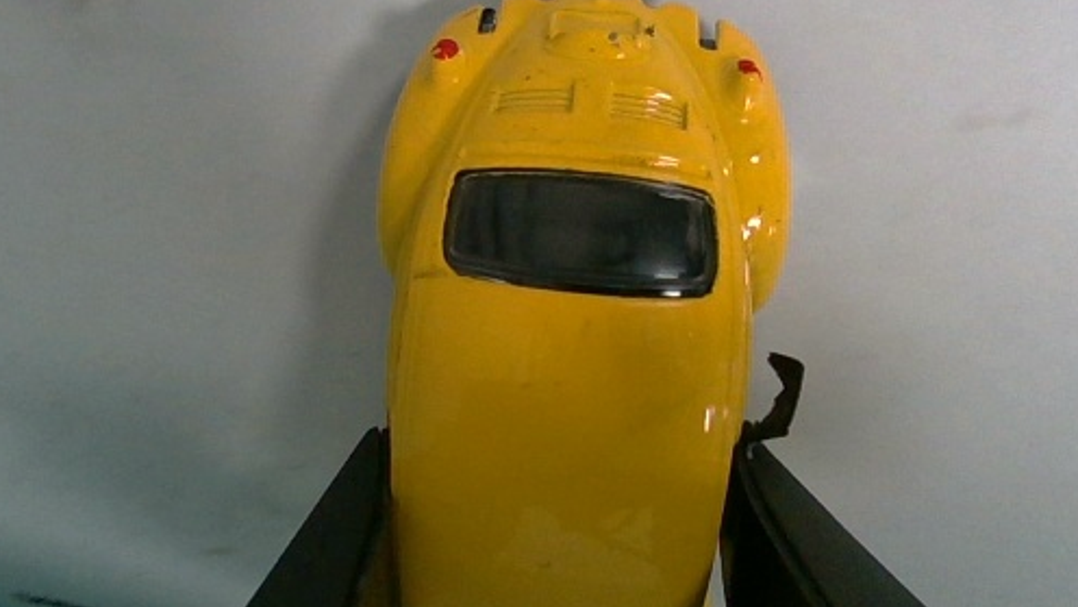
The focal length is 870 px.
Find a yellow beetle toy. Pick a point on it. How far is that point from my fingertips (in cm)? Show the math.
Where the fingertips would meet: at (536, 437), depth ≈ 10.2 cm
Yellow beetle toy: at (574, 375), depth ≈ 7.8 cm
Ahead = object depth - fingertip depth = 7.8 - 10.2 = -2.4 cm
Right of the fingertips ≈ 0.1 cm
Down from the fingertips ≈ -1.0 cm
Straight-line distance = √(ahead² + right² + down²) = √((-2.4)² + 0.1² + (-1.0)²) = 2.6 cm
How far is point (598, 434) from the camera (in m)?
0.079
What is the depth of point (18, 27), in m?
0.119
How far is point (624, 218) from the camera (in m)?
0.079
